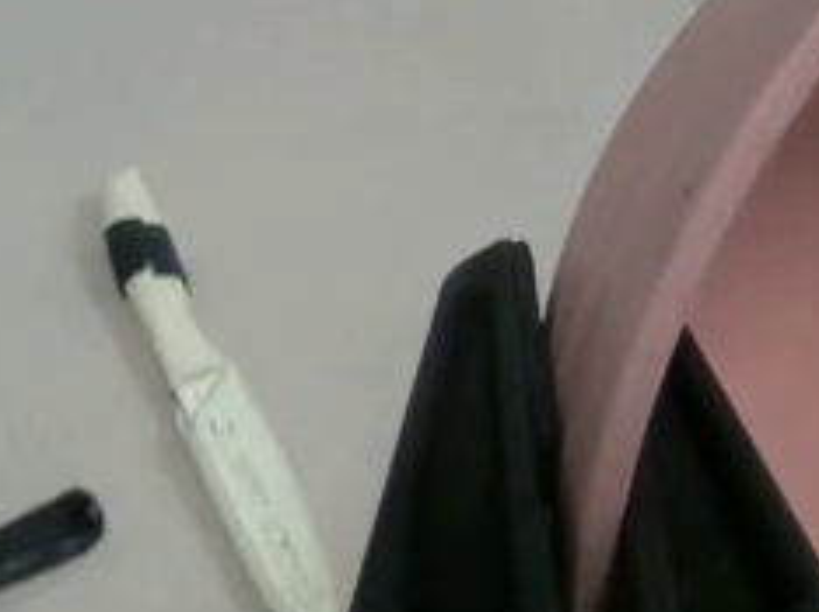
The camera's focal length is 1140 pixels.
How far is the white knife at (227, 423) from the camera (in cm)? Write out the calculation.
Actual size ≈ 2.8 cm
Endpoints: (183, 445), (262, 407)
Size in the image = √((262 - 183)² + (445 - 407)²) = 88 px
Depth = focal length · actual size / size in the image = 1140 · 2.8 / 88 = 36.3 cm
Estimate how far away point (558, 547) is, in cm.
8.4
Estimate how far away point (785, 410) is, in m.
0.147
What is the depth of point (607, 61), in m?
0.634
